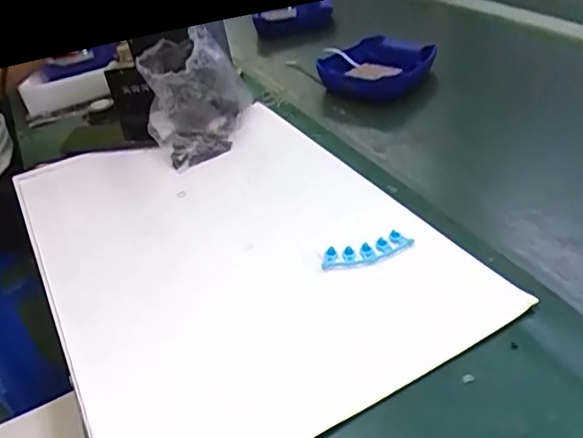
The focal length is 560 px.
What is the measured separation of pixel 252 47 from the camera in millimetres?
1271

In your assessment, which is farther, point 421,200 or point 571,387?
point 421,200

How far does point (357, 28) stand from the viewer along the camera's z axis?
126.5 cm

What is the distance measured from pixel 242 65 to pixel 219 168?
373 mm

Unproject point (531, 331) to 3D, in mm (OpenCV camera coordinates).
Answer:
(201, 94, 470)

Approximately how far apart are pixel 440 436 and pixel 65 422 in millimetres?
804

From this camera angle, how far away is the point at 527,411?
41.1cm

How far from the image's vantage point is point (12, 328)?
130.3 cm

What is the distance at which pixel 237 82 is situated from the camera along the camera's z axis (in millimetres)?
902

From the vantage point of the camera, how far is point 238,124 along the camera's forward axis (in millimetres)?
819

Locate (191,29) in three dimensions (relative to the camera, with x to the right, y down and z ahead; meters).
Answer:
(-0.147, -0.279, 0.827)

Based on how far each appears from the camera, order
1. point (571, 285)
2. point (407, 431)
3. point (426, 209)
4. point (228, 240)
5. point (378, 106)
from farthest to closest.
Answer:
point (228, 240)
point (378, 106)
point (426, 209)
point (571, 285)
point (407, 431)

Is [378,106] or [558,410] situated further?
[378,106]

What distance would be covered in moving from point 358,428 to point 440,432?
59 mm

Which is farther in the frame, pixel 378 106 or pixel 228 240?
pixel 228 240

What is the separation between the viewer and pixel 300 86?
115.8 cm

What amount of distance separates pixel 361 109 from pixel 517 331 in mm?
507

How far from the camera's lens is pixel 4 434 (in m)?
0.97

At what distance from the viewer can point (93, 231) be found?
2.965 feet

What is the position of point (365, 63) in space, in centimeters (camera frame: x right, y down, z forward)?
(12.8, -26.7, 96.2)

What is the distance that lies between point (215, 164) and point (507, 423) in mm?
533

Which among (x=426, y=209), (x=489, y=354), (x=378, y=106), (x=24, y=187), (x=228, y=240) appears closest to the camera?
(x=489, y=354)

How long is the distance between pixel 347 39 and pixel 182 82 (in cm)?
63.9
